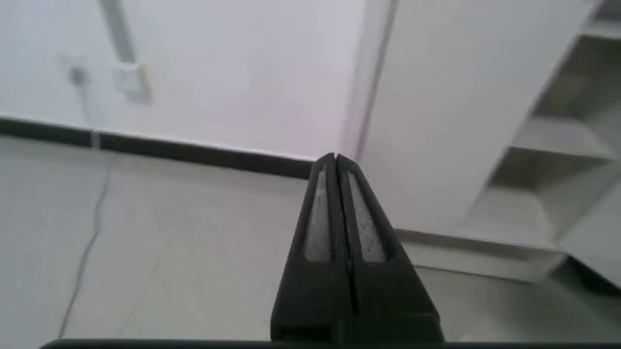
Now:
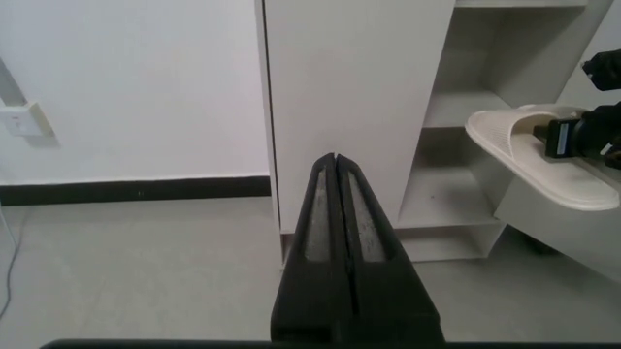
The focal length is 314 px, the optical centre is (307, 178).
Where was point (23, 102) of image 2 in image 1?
[133, 61]
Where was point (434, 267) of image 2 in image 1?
[482, 281]
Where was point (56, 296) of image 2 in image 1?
[136, 237]
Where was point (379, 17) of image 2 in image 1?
[504, 38]
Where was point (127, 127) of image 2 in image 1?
[217, 97]
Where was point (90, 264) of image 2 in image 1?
[165, 215]
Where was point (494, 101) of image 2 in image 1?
[585, 131]
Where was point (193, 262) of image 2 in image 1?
[255, 231]
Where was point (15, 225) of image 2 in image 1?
[104, 168]
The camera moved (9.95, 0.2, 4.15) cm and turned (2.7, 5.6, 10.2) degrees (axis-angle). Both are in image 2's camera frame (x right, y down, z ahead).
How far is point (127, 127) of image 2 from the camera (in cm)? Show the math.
Match in image 1: (217, 97)
Lens distortion: small
With the camera's turn undone = (217, 97) rotated by (-2.7, -5.6, -10.2) degrees = (172, 130)
Parallax in x = 172 - 127 = 45 px
Pixels from centre = 172 - 307 = -135 px
Depth = (focal length · move right - pixels from centre · move ahead) / parallax = (314 · 9.95 - (-135) · 4.15) / 45 = (3124.3 - (-560.25)) / 45 = 3684.55 / 45 = 81.9 cm
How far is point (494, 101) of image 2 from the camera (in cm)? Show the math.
Match in image 1: (585, 131)
Lens distortion: too large to triangulate
Depth ≈ 70.6 cm
